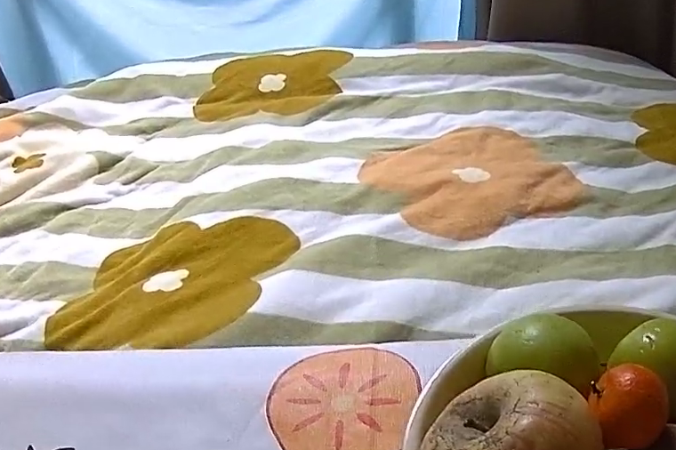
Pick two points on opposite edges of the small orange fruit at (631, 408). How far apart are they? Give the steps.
Physical size ≈ 3.6 cm
Edges: (615, 366), (647, 446)
Size in the image = √((647 − 615)² + (446 − 366)²) = 86 px
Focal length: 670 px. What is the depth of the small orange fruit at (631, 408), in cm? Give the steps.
Distance from the camera = focal length × physical size / size in the image = 670 × 3.6 / 86 = 28.0 cm
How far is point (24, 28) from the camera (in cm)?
133.3
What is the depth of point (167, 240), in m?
0.770
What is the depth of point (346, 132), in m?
0.975
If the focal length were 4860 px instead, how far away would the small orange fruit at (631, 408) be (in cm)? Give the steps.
Distance from the camera = focal length × physical size / size in the image = 4860 × 3.6 / 86 = 203.4 cm
